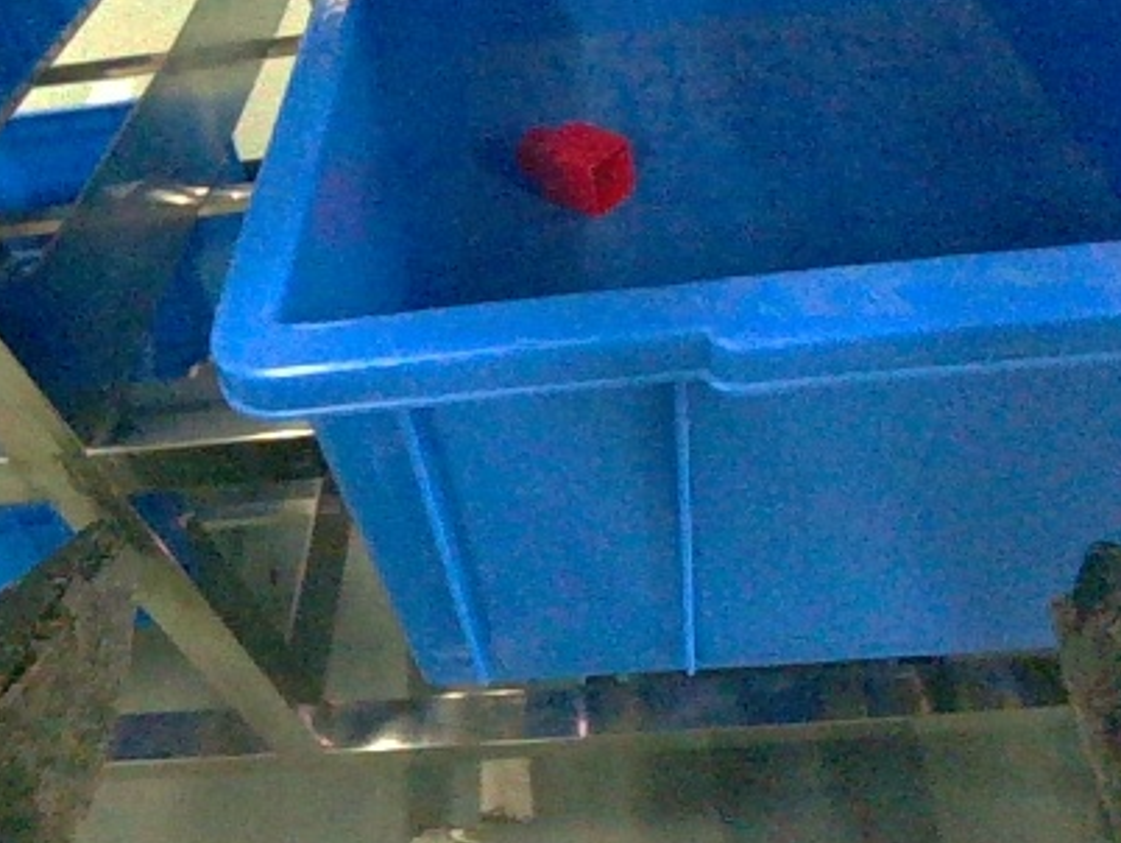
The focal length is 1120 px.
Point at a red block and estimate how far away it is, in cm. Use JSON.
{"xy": [578, 166], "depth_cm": 55.3}
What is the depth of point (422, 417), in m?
0.268
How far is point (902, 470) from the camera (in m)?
0.278
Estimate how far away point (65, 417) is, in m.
0.484
